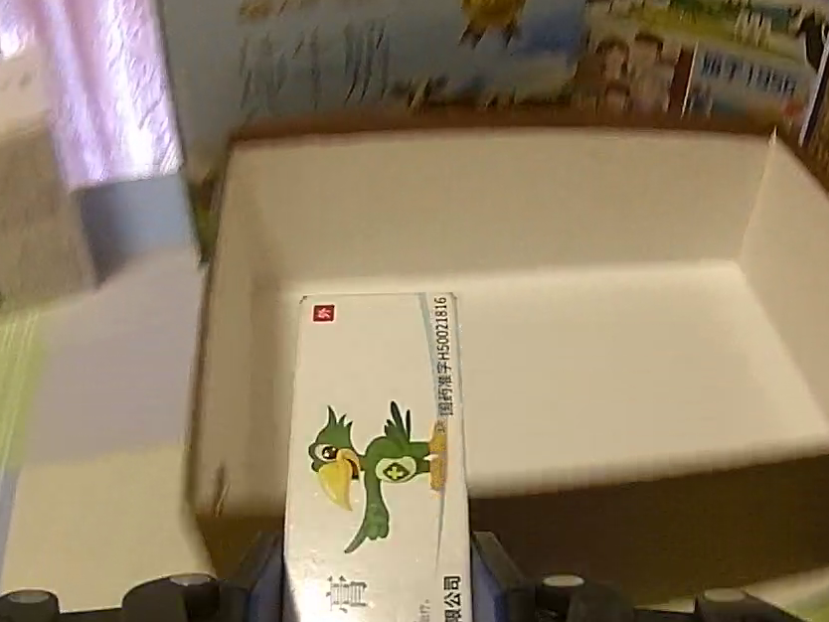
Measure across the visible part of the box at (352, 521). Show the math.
True span ≈ 3.4 cm
Edge pixels: (285, 521), (468, 521)
Span in the image = 468 - 285 = 183 px
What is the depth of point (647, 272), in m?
0.477
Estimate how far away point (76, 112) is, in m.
1.299
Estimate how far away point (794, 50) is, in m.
0.443
